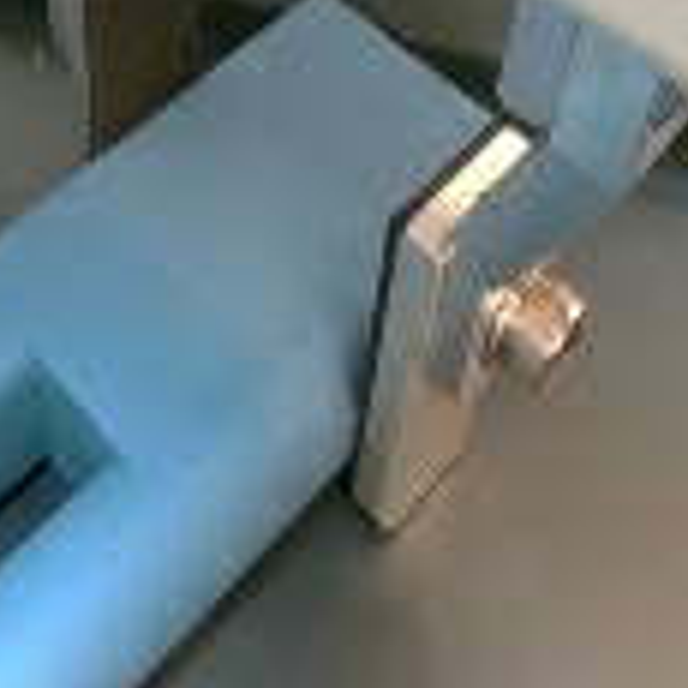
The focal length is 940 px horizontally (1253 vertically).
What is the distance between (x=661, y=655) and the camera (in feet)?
0.438

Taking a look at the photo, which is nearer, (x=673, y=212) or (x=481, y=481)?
(x=481, y=481)

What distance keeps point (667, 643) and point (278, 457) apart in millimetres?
57

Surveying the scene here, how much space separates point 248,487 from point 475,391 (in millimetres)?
32

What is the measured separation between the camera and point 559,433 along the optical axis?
152mm

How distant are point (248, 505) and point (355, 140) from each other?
0.184 feet

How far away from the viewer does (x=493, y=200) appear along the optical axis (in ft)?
0.399

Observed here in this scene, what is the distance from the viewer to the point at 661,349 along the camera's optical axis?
0.164m

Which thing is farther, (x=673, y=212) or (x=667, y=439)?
(x=673, y=212)

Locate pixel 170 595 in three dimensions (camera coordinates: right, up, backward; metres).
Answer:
(-0.023, -0.025, -0.122)

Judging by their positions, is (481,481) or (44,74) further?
(44,74)

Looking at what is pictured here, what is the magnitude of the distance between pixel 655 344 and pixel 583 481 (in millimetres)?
27

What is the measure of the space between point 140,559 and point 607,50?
0.070m

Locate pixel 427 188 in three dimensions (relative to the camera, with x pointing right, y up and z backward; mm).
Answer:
(10, 14, -124)

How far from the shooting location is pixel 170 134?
159 mm

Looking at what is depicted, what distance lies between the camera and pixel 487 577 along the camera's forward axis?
5.38 inches

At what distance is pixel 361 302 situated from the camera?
145 millimetres

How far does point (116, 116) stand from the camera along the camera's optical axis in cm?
16.4

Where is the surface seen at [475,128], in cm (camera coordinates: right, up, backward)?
(2.2, 2.7, -16.9)

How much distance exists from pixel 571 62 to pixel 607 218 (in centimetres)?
7.0

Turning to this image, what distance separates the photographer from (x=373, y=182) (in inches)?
6.26
